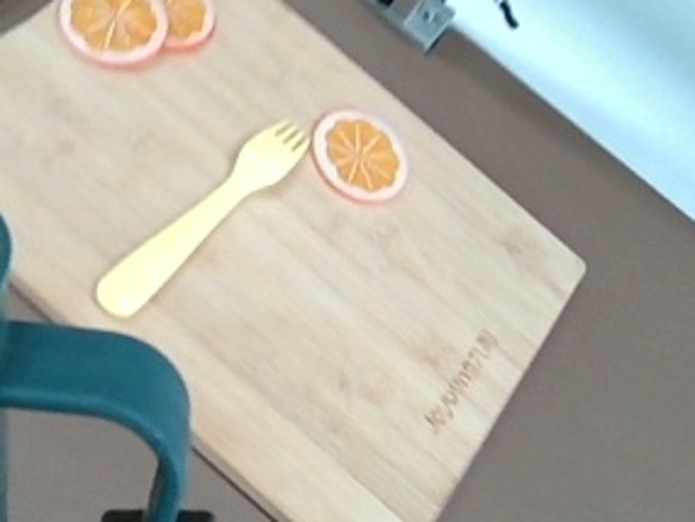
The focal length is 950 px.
<question>Please determine how far apart the surface at (x=576, y=223) and the surface at (x=527, y=115) are. (in centimeters)</question>
<answer>7.7</answer>
<question>Out of the surface at (x=527, y=115) and the surface at (x=381, y=518), which is closer in?</question>
<answer>surface at (x=381, y=518)</answer>
<question>What's the distance from my viewpoint to the surface at (x=86, y=110)? (in centimeters)</question>
<answer>47.5</answer>
<question>Along the viewing direction, how far away is the surface at (x=198, y=84)? (in centimeters)</question>
<answer>51.2</answer>
<question>Camera-to-surface at (x=247, y=96) range? (in centimeters)</question>
<answer>52.2</answer>
